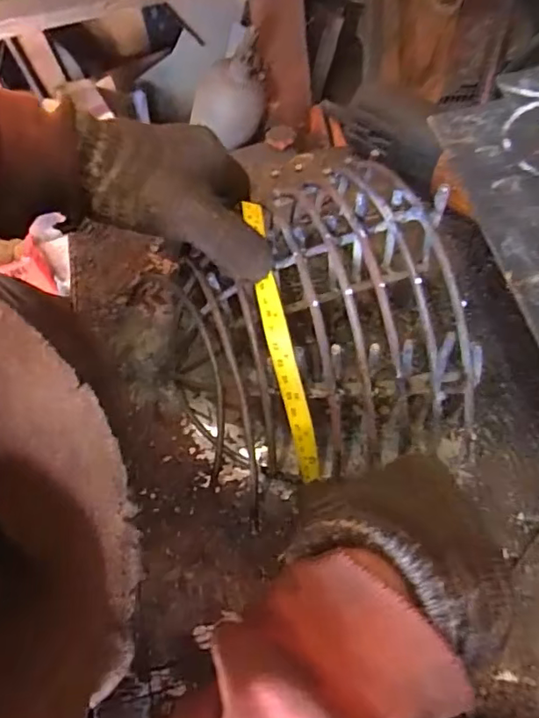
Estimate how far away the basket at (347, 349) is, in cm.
34.3
